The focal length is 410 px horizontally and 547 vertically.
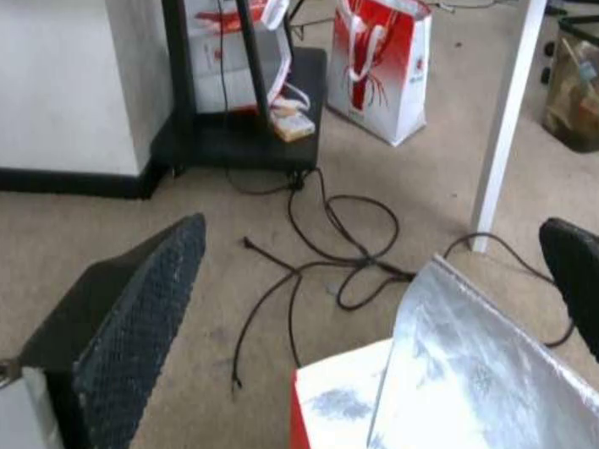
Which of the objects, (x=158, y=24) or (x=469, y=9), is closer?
(x=158, y=24)

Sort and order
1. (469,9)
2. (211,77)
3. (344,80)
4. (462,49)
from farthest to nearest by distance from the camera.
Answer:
(469,9) → (462,49) → (344,80) → (211,77)

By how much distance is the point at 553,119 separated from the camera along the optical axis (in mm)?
1290

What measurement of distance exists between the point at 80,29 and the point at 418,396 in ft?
2.759

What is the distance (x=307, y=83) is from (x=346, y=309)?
722 millimetres

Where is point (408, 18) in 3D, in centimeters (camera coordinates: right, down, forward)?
(29.5, -42.1, 107.7)

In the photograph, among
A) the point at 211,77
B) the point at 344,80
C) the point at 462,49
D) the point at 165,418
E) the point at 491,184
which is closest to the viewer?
the point at 165,418

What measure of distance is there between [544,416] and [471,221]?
0.589 metres

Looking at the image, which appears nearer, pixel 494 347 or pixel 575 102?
pixel 494 347

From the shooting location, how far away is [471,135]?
1.284 metres

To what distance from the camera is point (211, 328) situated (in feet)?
2.532

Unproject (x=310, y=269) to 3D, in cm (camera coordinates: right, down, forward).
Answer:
(2.6, 7.1, 87.1)

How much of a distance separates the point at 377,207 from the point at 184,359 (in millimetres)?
531

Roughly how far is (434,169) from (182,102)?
2.284 feet

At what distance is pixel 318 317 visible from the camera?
78.2 cm

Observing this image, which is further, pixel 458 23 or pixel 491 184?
pixel 458 23

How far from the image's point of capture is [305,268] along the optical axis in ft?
2.859

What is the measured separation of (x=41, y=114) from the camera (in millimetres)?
961

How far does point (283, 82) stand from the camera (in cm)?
119.8

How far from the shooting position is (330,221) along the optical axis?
978 mm

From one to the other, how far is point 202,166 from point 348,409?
2.566 feet

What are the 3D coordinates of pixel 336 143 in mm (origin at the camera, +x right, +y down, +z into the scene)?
(112, -184, 1230)

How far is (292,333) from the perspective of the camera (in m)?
0.760
